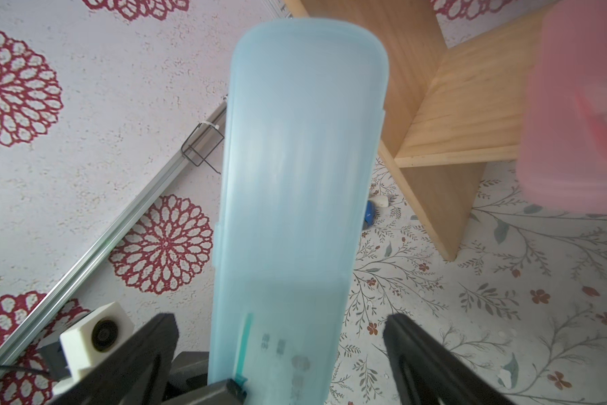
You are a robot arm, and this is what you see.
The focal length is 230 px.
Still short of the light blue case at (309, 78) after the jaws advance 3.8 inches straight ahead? No.
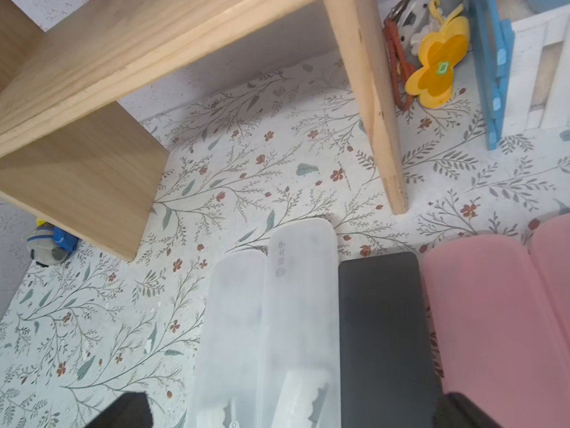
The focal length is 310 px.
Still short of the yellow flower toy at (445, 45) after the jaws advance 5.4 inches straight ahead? Yes.
